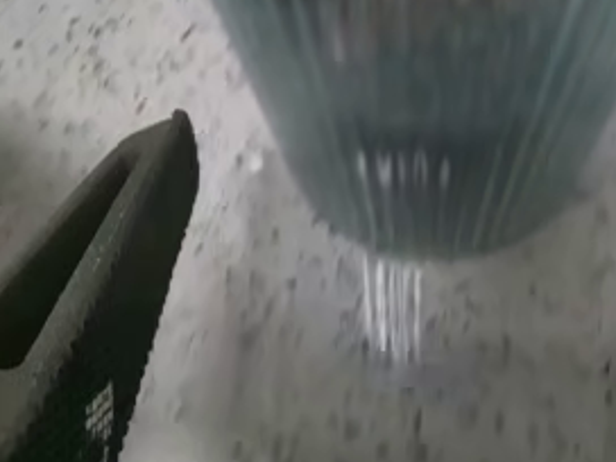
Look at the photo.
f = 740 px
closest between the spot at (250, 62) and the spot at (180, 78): The spot at (250, 62).
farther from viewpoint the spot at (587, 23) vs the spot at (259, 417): The spot at (259, 417).
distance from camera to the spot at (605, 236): 155 mm.
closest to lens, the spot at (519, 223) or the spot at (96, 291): The spot at (96, 291).
